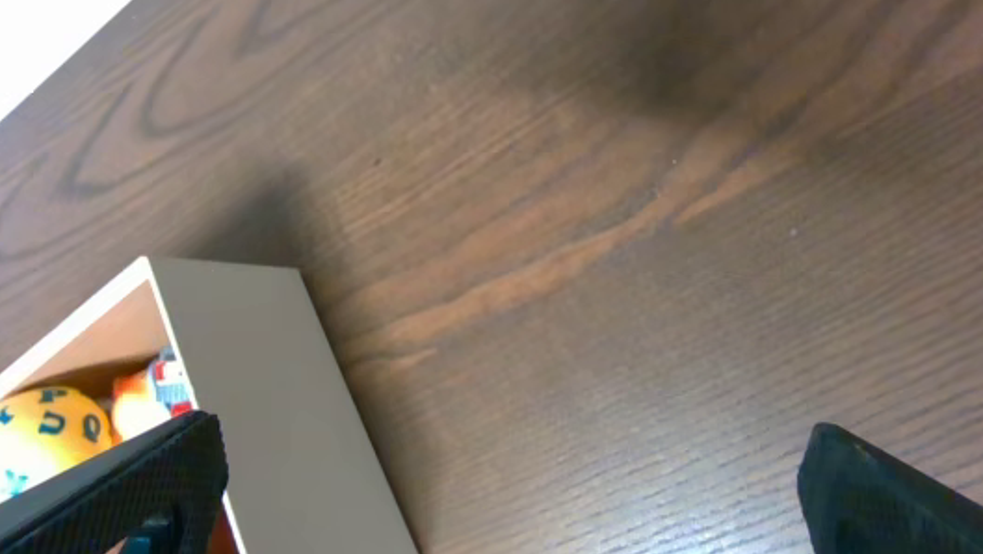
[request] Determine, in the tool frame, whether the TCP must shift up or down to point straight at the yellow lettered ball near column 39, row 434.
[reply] For pointing at the yellow lettered ball near column 39, row 434, the required vertical shift in the gripper frame is down.
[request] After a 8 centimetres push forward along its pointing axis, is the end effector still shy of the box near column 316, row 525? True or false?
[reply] true
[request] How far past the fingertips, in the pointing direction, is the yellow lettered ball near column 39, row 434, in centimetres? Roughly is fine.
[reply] I'd say 16 centimetres.
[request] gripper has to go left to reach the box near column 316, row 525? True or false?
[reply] true
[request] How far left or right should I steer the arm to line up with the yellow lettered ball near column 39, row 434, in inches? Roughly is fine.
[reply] For the yellow lettered ball near column 39, row 434: 9 inches left.
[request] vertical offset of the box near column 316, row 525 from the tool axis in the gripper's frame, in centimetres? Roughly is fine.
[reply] The gripper's vertical error to the box near column 316, row 525, expressed in its own frame, is 15 centimetres down.
